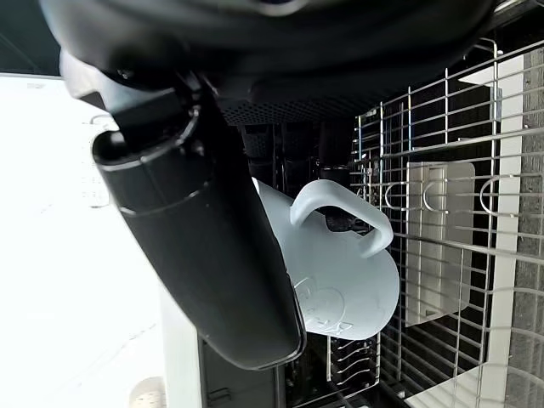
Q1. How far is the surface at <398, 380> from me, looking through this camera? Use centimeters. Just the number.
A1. 48.6

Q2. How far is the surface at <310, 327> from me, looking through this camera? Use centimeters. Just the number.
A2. 12.6

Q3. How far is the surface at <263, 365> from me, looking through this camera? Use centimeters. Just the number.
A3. 9.4

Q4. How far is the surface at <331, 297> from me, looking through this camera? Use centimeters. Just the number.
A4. 12.2

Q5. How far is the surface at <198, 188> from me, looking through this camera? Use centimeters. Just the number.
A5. 6.0

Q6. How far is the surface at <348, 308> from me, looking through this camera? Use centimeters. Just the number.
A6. 12.6

